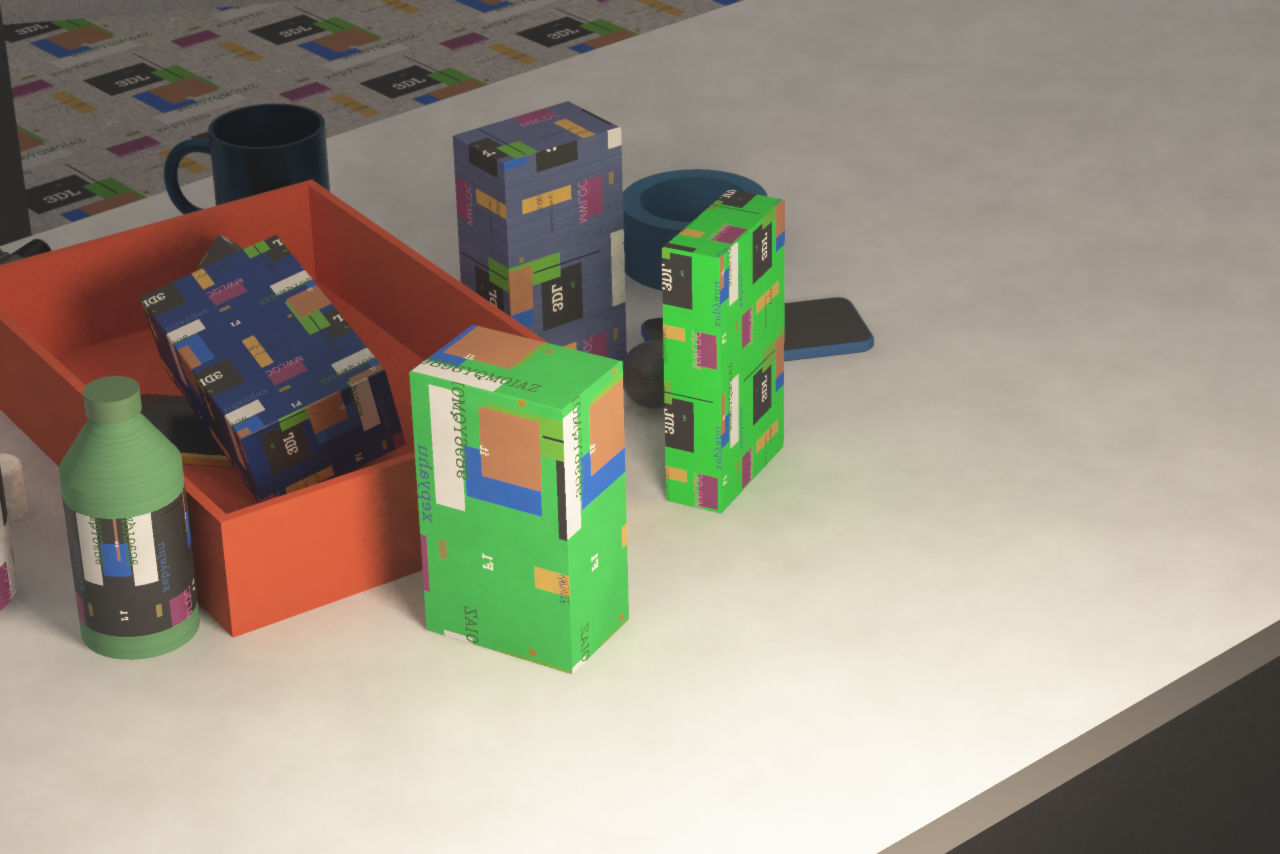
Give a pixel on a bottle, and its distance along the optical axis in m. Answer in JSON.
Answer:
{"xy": [128, 529], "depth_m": 1.539}

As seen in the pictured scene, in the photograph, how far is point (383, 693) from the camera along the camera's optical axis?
5.069 ft

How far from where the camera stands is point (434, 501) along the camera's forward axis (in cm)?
155.1

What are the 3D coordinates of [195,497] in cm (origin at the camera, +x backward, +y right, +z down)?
(-158.5, -24.7, 3.9)

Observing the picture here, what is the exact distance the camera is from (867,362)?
6.138 feet

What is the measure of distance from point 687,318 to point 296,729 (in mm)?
335

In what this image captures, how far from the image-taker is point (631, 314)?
1.94m

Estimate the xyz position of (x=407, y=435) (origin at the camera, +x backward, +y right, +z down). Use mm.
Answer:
(-1791, -146, 5)

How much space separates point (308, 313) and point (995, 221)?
56.3cm

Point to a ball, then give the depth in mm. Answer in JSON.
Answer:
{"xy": [645, 374], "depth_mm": 1796}

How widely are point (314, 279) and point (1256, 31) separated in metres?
0.86

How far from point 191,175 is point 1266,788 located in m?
3.03

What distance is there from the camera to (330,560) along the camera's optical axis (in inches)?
63.53

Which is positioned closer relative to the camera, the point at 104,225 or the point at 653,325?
the point at 653,325

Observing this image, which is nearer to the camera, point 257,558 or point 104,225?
point 257,558

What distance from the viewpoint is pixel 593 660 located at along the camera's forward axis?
5.148 ft

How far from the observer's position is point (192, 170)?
13.910 feet

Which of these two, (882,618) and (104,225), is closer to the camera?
(882,618)

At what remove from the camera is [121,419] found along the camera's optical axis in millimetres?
1528
